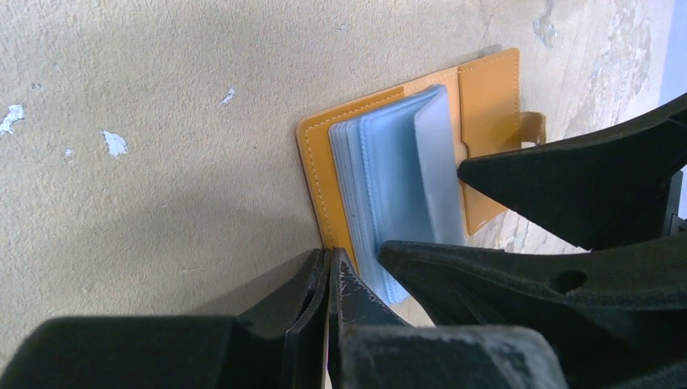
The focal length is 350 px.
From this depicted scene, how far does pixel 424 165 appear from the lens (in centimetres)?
16.1

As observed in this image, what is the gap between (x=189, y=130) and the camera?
110 mm

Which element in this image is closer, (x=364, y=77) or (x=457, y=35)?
(x=364, y=77)

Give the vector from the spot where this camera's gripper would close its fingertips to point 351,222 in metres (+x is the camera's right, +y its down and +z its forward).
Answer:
(0.009, -0.014, 0.002)

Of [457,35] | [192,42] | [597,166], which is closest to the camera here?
[192,42]

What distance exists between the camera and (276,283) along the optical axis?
0.142 metres

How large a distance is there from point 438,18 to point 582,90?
0.205 metres

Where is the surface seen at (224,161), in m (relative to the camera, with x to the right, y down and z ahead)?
(-0.043, -0.012, 0.120)

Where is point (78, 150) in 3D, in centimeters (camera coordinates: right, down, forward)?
(-7.4, -1.3, 9.4)

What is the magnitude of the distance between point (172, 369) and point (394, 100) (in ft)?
0.473

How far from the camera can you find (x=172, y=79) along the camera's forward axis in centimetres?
10.5

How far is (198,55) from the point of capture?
4.26 inches

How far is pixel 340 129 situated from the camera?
135mm

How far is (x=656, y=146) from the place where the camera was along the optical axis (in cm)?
13.8

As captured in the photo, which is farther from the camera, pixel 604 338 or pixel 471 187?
pixel 471 187

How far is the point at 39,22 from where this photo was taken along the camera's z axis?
0.278 ft

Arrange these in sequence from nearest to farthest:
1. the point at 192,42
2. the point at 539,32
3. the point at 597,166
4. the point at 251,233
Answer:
the point at 192,42 < the point at 251,233 < the point at 597,166 < the point at 539,32

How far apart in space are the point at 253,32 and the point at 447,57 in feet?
0.353

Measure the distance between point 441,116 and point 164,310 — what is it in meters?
0.141

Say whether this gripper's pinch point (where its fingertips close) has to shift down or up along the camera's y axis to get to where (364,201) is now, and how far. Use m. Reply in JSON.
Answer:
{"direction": "up", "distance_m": 0.023}

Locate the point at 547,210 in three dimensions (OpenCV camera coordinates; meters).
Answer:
(0.103, 0.006, 0.179)

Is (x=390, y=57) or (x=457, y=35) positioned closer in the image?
(x=390, y=57)

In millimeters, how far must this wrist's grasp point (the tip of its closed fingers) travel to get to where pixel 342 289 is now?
55

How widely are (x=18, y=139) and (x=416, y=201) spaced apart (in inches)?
5.50

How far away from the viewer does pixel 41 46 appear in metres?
0.086

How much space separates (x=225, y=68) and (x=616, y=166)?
0.537 feet

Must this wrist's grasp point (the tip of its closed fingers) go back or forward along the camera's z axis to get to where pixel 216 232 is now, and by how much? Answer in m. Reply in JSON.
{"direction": "back", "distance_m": 0.026}
